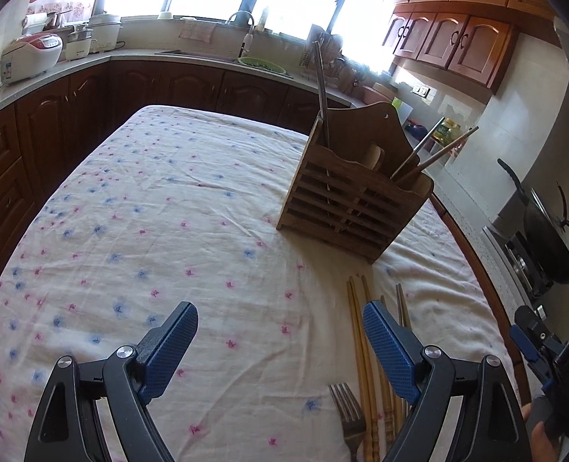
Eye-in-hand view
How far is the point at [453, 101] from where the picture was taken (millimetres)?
About 1029 mm from the camera.

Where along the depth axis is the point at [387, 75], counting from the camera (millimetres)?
Somewhere near 1551 mm.

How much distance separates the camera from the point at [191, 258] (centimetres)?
Maybe 22.0 cm.

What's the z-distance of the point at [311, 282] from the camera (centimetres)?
It's roughly 25.2 cm from the lens.

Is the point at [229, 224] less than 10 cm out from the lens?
Nope.

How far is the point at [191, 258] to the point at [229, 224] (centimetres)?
About 6.6 cm apart.

